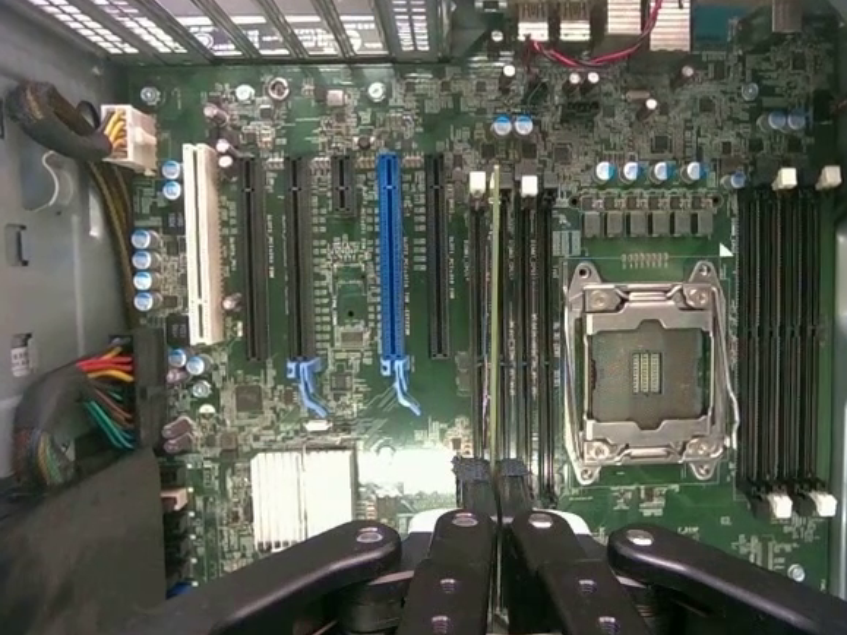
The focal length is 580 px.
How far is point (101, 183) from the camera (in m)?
0.239
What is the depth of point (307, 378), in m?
0.249
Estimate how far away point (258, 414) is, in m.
0.262
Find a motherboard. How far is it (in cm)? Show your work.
Position in the image: (414, 268)
Endpoints: (138, 303), (830, 303)
Span in the image = 830 - 138 = 692 px
Real span ≈ 31.4 cm
Depth = focal length · real span / span in the image = 580 · 31.4 / 692 = 26.3 cm
